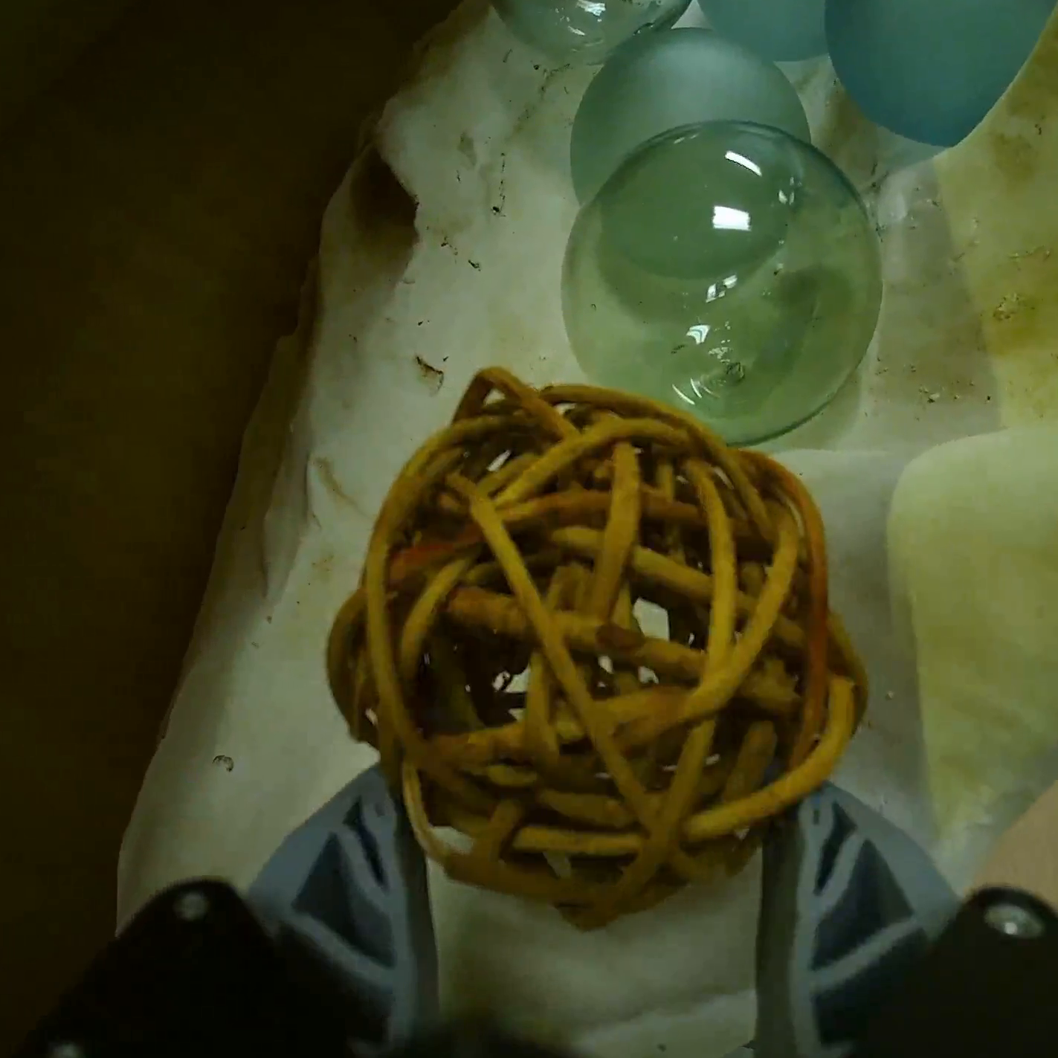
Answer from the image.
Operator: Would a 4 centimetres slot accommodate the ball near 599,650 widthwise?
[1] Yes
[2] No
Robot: 2
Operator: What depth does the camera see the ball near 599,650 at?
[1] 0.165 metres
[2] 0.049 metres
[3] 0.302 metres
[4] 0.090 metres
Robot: 4
